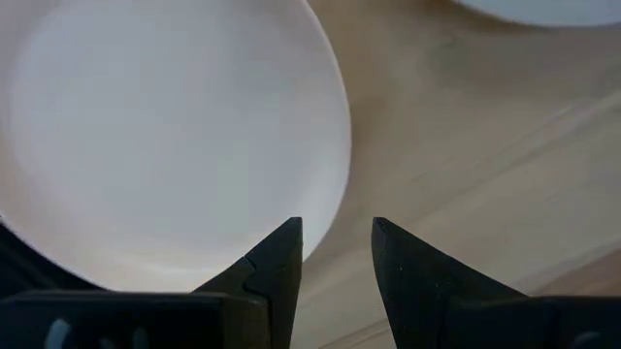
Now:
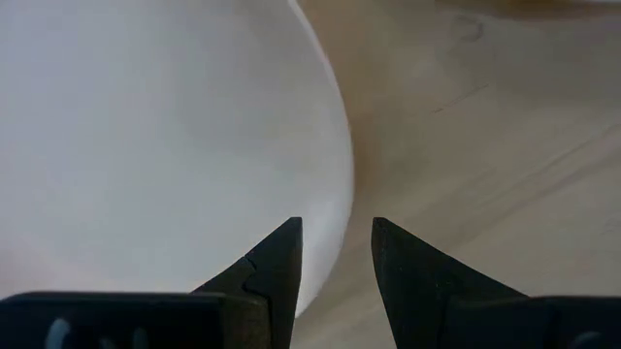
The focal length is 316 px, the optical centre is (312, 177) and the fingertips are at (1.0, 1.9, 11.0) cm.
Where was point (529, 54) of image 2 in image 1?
[494, 61]
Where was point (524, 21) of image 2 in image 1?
[490, 36]
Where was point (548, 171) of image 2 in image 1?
[507, 153]
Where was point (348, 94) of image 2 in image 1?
[350, 84]
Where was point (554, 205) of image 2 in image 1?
[511, 181]
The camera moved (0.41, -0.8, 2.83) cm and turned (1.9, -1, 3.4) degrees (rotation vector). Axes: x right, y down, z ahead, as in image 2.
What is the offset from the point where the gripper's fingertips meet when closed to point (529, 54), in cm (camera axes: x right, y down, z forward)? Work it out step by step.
Match in image 1: (494, 61)
Lens distortion: small
Without the rotation = (494, 61) rotated by (-1.9, 1, -3.4) degrees = (492, 61)
Disparity in x = 492 - 529 = -37 px
Pixels from centre = 492 - 312 = 180 px
Depth = (focal length * move right - pixels from centre * move ahead) / disparity = (316 * 0.41 - 180 * 2.83) / (-37) = (129.56 - 509.4) / (-37) = -379.84 / (-37) = 10.3 cm
Right of the camera = (x - centre x) * depth / focal length = (529 - 312) * 10.3 / 316 = 7.1 cm
Down from the camera = (y - centre y) * depth / focal length = (54 - 177) * 10.3 / 316 = -4.0 cm
Offset = (right, down, depth) - fingertips = (7.1, -4.0, 10.3) - (1.0, 1.9, 11.0) = (6.1, -5.9, -0.7) cm
Between the fingers? no
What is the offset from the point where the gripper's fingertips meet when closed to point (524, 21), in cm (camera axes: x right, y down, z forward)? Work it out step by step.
Match in image 1: (490, 36)
Lens distortion: small
Without the rotation = (490, 36) rotated by (-1.9, 1, -3.4) degrees = (486, 37)
Disparity in x = 486 - 524 = -38 px
Pixels from centre = 486 - 312 = 174 px
Depth = (focal length * move right - pixels from centre * move ahead) / disparity = (316 * 0.41 - 174 * 2.83) / (-38) = (129.56 - 492.42) / (-38) = -362.86 / (-38) = 9.5 cm
Right of the camera = (x - centre x) * depth / focal length = (524 - 312) * 9.5 / 316 = 6.4 cm
Down from the camera = (y - centre y) * depth / focal length = (21 - 177) * 9.5 / 316 = -4.7 cm
Offset = (right, down, depth) - fingertips = (6.4, -4.7, 9.5) - (1.0, 1.9, 11.0) = (5.4, -6.6, -1.5) cm
Between the fingers? no
